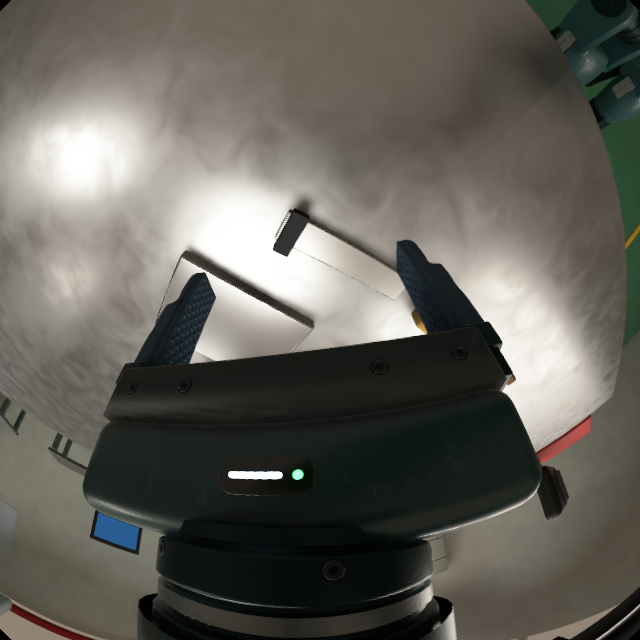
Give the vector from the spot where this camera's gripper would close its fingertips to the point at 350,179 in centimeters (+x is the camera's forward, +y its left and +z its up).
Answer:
(5.4, -3.7, 8.9)

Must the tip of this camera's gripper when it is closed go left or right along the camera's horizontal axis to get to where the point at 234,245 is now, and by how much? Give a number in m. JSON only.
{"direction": "left", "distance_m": 0.070}

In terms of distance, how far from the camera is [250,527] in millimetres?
32

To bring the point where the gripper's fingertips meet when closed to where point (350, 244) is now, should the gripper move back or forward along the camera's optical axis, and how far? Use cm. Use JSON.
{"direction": "forward", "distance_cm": 8.4}

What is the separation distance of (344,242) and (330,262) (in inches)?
0.93

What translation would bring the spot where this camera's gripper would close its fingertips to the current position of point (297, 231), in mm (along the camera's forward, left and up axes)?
(62, 7, 44)

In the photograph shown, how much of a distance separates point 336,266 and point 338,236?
0.098ft

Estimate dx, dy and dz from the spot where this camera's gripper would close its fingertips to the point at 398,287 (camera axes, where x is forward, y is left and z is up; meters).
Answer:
(0.116, -0.092, 0.004)

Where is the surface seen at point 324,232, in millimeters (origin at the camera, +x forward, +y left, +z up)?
(225, -4, 76)

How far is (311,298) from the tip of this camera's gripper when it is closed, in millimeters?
133

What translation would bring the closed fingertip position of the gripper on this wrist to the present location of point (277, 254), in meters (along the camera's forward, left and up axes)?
(0.098, 0.029, 0.033)

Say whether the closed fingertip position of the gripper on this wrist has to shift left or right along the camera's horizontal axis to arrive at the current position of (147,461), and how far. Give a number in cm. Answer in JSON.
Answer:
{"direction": "left", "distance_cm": 2.8}

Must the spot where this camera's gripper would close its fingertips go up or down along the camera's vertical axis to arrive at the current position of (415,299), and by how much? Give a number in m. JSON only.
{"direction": "down", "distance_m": 0.019}

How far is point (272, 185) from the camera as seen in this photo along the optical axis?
0.205 metres

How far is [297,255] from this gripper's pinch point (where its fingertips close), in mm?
105

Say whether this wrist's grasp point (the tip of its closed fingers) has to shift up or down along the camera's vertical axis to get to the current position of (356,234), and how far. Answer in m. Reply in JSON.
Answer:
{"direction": "up", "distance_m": 0.050}

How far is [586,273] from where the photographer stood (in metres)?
0.263

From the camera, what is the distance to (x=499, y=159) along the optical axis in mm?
183

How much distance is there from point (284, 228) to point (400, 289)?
0.133 metres

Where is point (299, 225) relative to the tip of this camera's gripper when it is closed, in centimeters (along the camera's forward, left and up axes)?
(5.8, 0.5, 4.8)
